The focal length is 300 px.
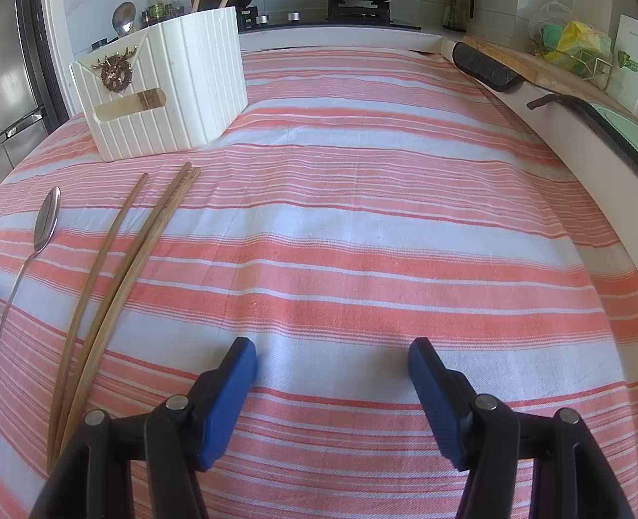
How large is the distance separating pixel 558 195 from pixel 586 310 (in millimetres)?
119

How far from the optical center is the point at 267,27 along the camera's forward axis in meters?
0.60

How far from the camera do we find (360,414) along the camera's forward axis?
4.03 inches

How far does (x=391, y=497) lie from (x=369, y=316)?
0.254ft

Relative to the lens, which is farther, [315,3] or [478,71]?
[315,3]

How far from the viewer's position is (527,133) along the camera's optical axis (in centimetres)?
26.7

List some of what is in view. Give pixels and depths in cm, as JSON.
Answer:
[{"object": "holder", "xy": [163, 88], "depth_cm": 19.9}, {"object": "table", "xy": [385, 242], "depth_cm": 15.9}]

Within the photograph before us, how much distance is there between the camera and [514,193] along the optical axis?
18.6 centimetres

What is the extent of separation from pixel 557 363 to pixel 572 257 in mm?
83

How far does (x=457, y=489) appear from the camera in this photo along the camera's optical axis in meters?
0.08

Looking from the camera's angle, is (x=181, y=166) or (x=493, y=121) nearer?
(x=181, y=166)

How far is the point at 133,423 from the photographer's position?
2.56 inches

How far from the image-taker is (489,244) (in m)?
0.15

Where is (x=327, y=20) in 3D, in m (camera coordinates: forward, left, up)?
(0.636, -0.016, 0.653)

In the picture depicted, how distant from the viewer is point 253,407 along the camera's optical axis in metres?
0.10

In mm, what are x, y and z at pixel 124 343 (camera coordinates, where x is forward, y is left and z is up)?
(124, 98, -41)

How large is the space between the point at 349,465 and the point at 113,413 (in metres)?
0.10

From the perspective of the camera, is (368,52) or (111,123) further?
(368,52)
